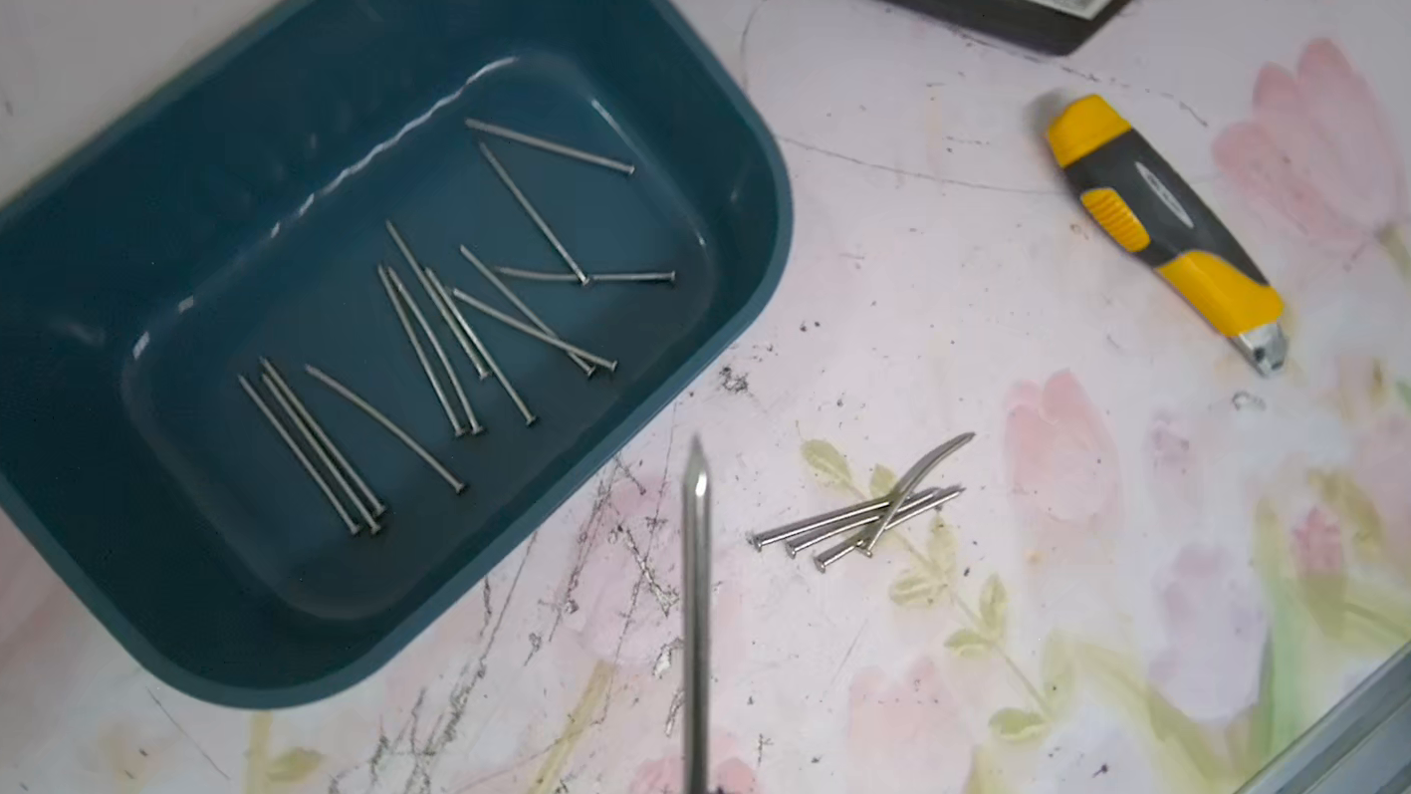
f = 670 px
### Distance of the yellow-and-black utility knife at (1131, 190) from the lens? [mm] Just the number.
298

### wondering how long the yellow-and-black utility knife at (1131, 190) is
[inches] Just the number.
6.1

